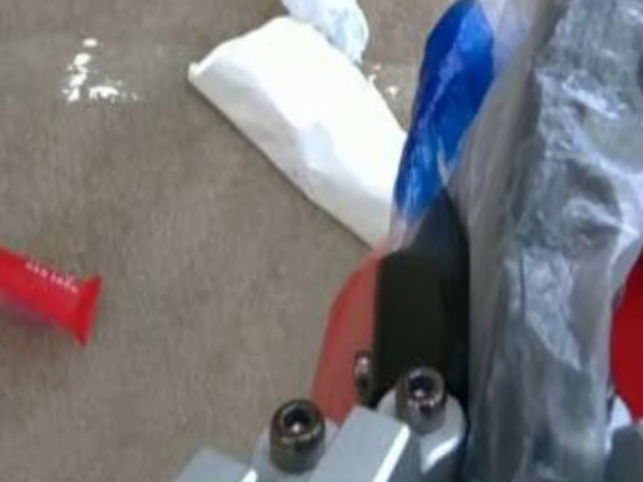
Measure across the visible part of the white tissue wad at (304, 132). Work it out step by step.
Actual size ≈ 10.8 cm
Endpoints: (274, 164), (361, 74)
Size in the image = sqrt((361 - 274)^2 + (164 - 74)^2) = 125 px
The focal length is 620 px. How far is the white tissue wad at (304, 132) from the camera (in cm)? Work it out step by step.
Distance from the camera = focal length * actual size / size in the image = 620 * 10.8 / 125 = 53.6 cm
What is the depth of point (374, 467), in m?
0.085
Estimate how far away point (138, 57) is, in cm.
49.6
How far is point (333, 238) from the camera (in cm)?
53.9
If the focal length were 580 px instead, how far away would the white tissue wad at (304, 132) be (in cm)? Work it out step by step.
Distance from the camera = focal length * actual size / size in the image = 580 * 10.8 / 125 = 50.1 cm
